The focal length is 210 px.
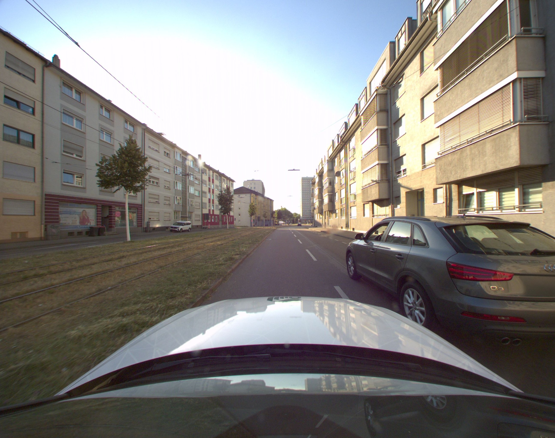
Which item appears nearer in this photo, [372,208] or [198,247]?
[198,247]

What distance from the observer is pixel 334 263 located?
24.0 feet

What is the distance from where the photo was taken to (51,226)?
18.3 meters

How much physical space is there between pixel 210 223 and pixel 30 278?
4985cm

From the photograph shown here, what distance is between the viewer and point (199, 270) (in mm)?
6164

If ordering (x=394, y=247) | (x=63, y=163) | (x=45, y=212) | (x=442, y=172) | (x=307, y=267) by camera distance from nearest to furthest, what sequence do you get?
(x=394, y=247), (x=307, y=267), (x=442, y=172), (x=45, y=212), (x=63, y=163)

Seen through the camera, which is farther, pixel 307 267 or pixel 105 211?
pixel 105 211

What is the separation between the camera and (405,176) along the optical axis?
1410cm

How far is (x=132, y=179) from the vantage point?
14.6 meters

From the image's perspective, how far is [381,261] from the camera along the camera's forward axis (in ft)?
11.7

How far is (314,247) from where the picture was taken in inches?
470

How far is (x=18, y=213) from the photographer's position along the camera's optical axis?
16.4 meters

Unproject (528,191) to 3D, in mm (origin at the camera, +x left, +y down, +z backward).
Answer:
(-8483, -904, -7117)

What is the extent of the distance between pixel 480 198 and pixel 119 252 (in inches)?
662

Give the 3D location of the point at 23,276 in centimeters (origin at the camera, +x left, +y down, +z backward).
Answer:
(721, 163, -580)

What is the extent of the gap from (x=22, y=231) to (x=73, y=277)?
18685mm

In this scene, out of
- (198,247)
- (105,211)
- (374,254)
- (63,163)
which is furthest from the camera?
(105,211)

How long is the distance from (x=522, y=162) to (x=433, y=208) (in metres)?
5.20

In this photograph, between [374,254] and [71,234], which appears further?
[71,234]

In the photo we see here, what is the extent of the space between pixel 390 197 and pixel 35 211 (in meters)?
29.1

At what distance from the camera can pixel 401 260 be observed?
9.99 feet

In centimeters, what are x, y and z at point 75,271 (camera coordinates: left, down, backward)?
(633, 162, -638)

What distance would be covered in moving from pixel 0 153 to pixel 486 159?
29.3 m
